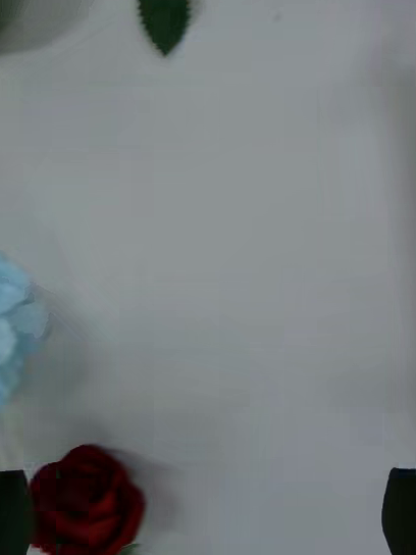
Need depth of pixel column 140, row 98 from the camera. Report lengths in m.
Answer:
Roughly 0.231 m
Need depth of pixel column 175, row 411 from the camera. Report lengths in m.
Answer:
Roughly 0.289 m
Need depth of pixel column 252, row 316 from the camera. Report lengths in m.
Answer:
Roughly 0.254 m
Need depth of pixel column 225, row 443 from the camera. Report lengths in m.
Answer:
Roughly 0.287 m
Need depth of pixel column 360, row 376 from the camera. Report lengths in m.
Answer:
Roughly 0.249 m
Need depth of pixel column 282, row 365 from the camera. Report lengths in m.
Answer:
Roughly 0.259 m
